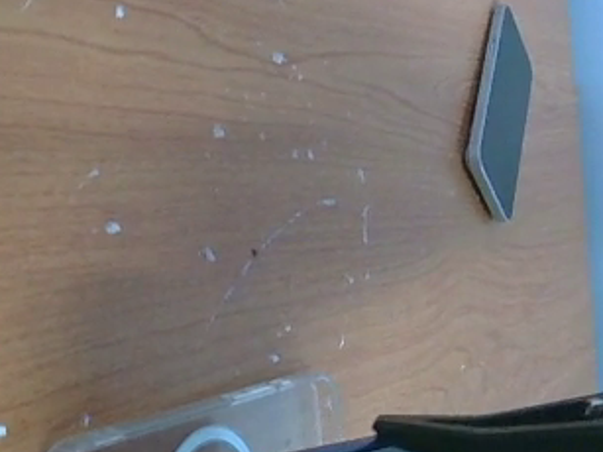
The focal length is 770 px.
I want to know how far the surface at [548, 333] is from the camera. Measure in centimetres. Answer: Around 63.0 centimetres.
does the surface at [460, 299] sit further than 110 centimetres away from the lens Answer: No.
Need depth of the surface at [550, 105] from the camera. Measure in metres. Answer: I'd say 0.675 metres.
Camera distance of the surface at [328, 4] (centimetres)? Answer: Close to 36.8 centimetres.
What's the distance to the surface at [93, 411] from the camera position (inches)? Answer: Its depth is about 8.8 inches.
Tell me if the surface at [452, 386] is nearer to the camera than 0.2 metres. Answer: No.
